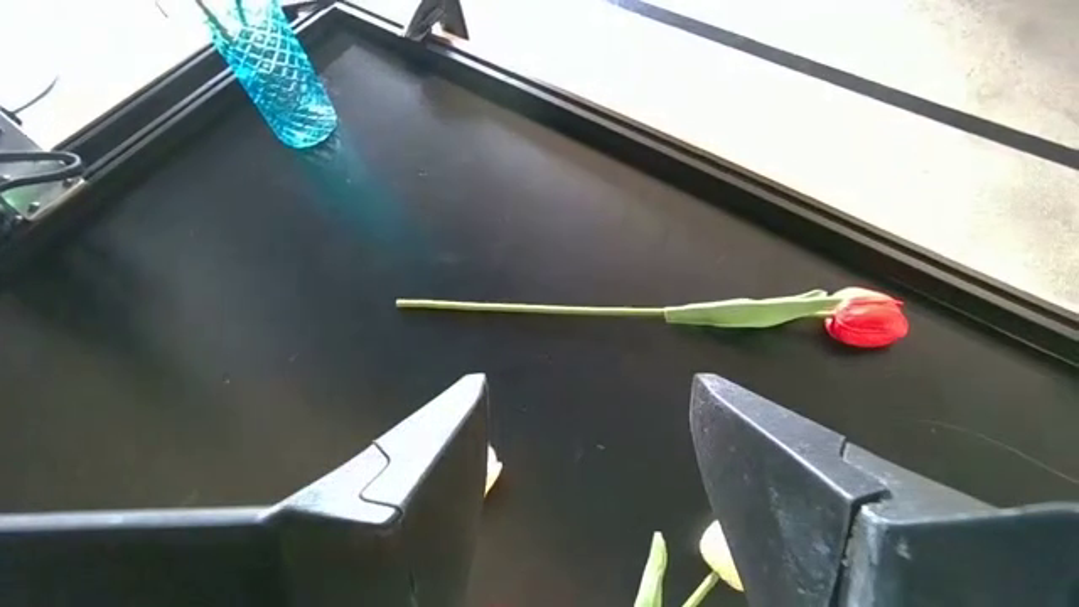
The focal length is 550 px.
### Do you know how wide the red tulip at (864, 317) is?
3.2 cm

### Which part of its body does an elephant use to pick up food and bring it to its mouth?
An elephant uses its trunk to pick up food and bring it to its mouth.

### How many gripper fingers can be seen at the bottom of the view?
Two

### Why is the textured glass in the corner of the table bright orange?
The textured glass is actually blue, not orange.

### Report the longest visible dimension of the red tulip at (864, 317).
4.9 cm

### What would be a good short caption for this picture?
Artificial-looking tulip on a black table

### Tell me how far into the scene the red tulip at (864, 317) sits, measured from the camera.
33.6 cm

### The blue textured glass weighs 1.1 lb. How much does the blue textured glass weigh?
The blue textured glass weighs 1.1 lb.

